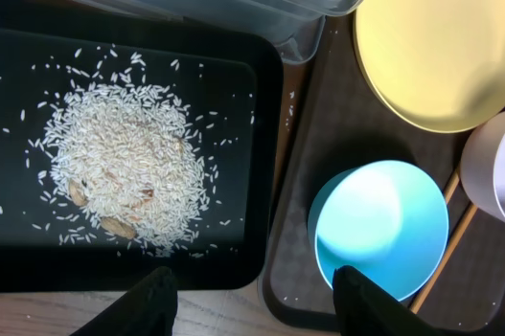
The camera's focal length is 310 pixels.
How far across, left or right, is the black tray @ x=16, y=259 from the jaws in cm?
Answer:
Left 17.9 centimeters
Going 5 centimeters along the direction the fingers point: short of the black tray @ x=16, y=259 still? (Y/N)
Answer:
Y
